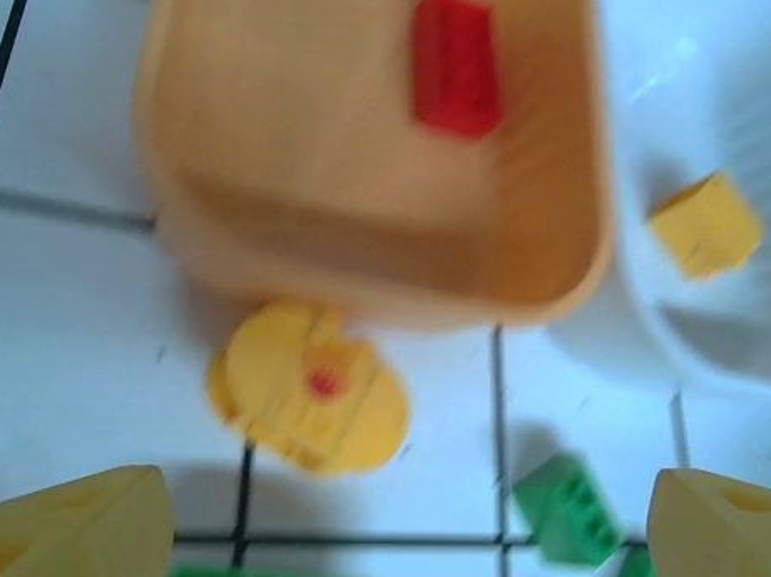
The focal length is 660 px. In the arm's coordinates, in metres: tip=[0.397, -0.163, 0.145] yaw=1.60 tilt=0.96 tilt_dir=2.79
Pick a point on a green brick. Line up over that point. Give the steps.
Green brick: pixel (561, 499)
Where the gripper would land: (206, 522)
Error right in the image: about 0.117 m
Error up in the image: about 0.008 m
Image right, in the arm's axes = (cos(yaw), sin(yaw)) = (cos(1.60), sin(1.60)) = (-0.029, 1.000)
Image up, in the arm's axes = (-sin(yaw), cos(yaw)) = (-1.000, -0.029)
Move = error right * image right + error up * image up = 0.117 * (-0.029, 1.000) + 0.008 * (-1.000, -0.029) = (-0.011, 0.117) m
Goal = tip + move = (0.397, -0.163) + (-0.011, 0.117) = (0.386, -0.046) m
Distance to move = sqrt((-0.011)^2 + 0.117^2) = 0.118 m
Lined up already (within 0.02 m)? 0.118 >= 0.02, so no
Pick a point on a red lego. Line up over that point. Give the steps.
Red lego: pixel (457, 87)
Where the gripper would land: (206, 522)
Error right in the image: about 0.079 m
Error up in the image: about 0.171 m
Image right, in the arm's axes = (cos(yaw), sin(yaw)) = (cos(1.60), sin(1.60)) = (-0.029, 1.000)
Image up, in the arm's axes = (-sin(yaw), cos(yaw)) = (-1.000, -0.029)
Move = error right * image right + error up * image up = 0.079 * (-0.029, 1.000) + 0.171 * (-1.000, -0.029) = (-0.173, 0.074) m
Goal = tip + move = (0.397, -0.163) + (-0.173, 0.074) = (0.224, -0.089) m
Distance to move = sqrt((-0.173)^2 + 0.074^2) = 0.188 m
Lined up already (within 0.02 m)? 0.188 >= 0.02, so no
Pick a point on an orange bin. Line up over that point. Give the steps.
Orange bin: pixel (300, 184)
Where the gripper would land: (206, 522)
Error right in the image: about 0.022 m
Error up in the image: about 0.122 m
Image right, in the arm's axes = (cos(yaw), sin(yaw)) = (cos(1.60), sin(1.60)) = (-0.029, 1.000)
Image up, in the arm's axes = (-sin(yaw), cos(yaw)) = (-1.000, -0.029)
Move = error right * image right + error up * image up = 0.022 * (-0.029, 1.000) + 0.122 * (-1.000, -0.029) = (-0.123, 0.018) m
Goal = tip + move = (0.397, -0.163) + (-0.123, 0.018) = (0.274, -0.145) m
Distance to move = sqrt((-0.123)^2 + 0.018^2) = 0.124 m
Lined up already (within 0.02 m)? 0.124 >= 0.02, so no
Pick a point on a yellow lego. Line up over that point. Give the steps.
Yellow lego: pixel (709, 229)
Where the gripper would land: (206, 522)
Error right in the image: about 0.220 m
Error up in the image: about 0.134 m
Image right, in the arm's axes = (cos(yaw), sin(yaw)) = (cos(1.60), sin(1.60)) = (-0.029, 1.000)
Image up, in the arm's axes = (-sin(yaw), cos(yaw)) = (-1.000, -0.029)
Move = error right * image right + error up * image up = 0.220 * (-0.029, 1.000) + 0.134 * (-1.000, -0.029) = (-0.140, 0.216) m
Goal = tip + move = (0.397, -0.163) + (-0.140, 0.216) = (0.257, 0.053) m
Distance to move = sqrt((-0.140)^2 + 0.216^2) = 0.257 m
Lined up already (within 0.02 m)? 0.257 >= 0.02, so no
